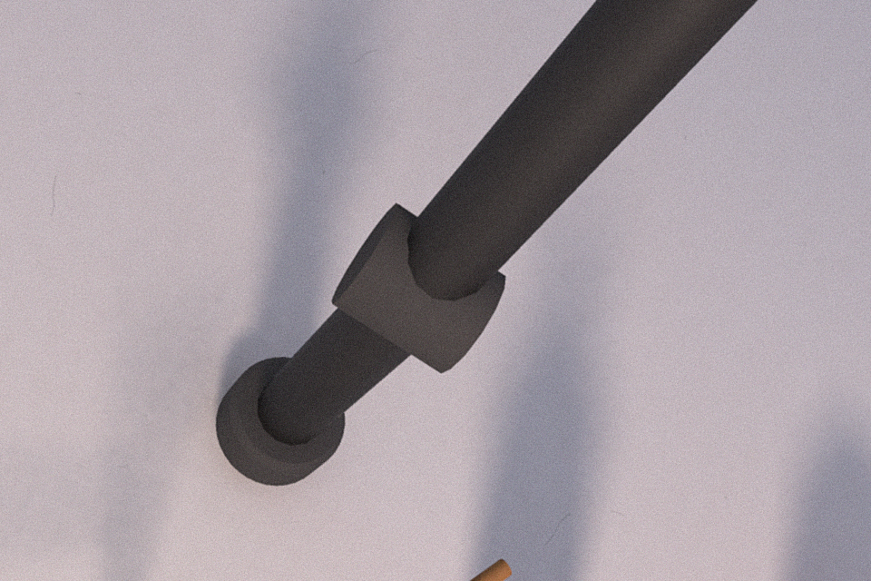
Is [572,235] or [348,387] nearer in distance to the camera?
[348,387]

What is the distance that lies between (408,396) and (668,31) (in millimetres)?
379

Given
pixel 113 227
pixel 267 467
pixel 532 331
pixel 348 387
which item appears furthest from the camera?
pixel 532 331

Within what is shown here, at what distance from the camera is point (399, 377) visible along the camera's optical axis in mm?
663

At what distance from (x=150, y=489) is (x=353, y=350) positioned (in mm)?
168

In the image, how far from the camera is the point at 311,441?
574 millimetres

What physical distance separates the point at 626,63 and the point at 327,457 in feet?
1.055

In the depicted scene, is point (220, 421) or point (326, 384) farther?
point (220, 421)

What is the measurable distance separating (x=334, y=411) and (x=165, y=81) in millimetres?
288

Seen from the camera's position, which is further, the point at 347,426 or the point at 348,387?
the point at 347,426

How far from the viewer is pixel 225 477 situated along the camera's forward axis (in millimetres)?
577

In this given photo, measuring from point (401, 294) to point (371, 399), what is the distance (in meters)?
0.235

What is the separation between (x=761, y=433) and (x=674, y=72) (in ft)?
1.736

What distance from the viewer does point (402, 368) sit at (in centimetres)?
66.7

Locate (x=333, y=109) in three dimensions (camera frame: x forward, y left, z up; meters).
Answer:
(0.738, 0.075, 0.134)

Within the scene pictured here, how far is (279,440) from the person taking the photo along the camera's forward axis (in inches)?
22.17

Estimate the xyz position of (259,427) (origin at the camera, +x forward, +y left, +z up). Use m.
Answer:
(0.563, 0.099, -0.077)

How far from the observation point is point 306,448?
1.871 ft

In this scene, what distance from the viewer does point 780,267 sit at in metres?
0.906

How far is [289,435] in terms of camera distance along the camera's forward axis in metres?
0.555

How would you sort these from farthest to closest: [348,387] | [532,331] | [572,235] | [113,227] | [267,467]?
1. [572,235]
2. [532,331]
3. [113,227]
4. [267,467]
5. [348,387]

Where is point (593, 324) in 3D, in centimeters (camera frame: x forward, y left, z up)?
(76.6, -12.1, -2.6)

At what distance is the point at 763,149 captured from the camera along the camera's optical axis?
97.4cm
